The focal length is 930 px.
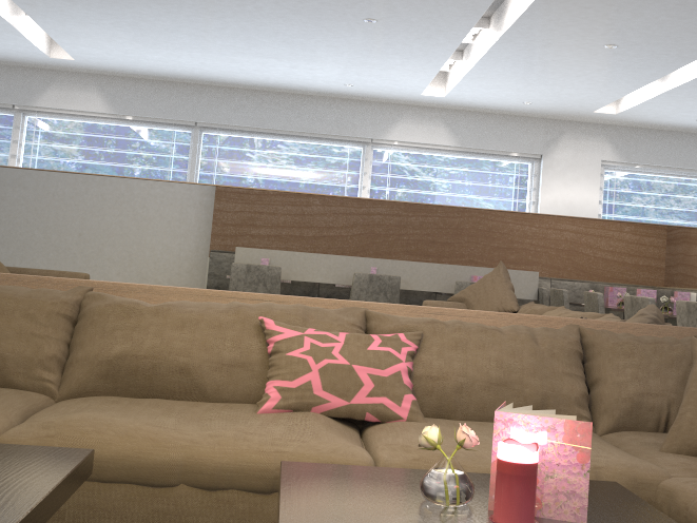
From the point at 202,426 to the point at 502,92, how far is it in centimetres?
666

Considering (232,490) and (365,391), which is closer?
(232,490)

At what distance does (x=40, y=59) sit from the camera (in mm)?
8754

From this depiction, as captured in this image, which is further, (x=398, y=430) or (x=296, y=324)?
(x=296, y=324)

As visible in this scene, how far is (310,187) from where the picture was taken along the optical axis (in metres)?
9.53

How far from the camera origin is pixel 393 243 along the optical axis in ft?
9.59

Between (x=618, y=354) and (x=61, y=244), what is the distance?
1.68m

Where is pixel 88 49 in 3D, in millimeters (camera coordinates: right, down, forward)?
(-2271, -1854, 8094)

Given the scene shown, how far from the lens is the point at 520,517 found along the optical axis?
56.0 inches

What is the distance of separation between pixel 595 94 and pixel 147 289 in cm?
615

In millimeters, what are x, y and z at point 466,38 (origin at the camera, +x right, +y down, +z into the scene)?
(937, -1769, 7256)

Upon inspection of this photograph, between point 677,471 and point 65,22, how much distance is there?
247 inches

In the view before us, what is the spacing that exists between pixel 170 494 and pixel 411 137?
7.67m

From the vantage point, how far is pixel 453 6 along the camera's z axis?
19.1 feet

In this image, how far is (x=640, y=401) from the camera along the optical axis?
2.60m

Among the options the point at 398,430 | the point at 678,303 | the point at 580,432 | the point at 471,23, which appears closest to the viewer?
the point at 580,432

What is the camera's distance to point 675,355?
2.68 meters

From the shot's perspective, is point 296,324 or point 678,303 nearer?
point 296,324

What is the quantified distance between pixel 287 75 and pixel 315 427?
6558mm

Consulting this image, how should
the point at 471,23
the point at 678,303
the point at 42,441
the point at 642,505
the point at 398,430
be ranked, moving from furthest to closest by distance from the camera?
the point at 471,23
the point at 678,303
the point at 398,430
the point at 42,441
the point at 642,505

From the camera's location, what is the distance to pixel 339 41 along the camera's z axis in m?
7.02

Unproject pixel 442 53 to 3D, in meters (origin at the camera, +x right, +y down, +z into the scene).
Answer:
(0.73, -1.61, 7.09)

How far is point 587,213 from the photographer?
31.3ft
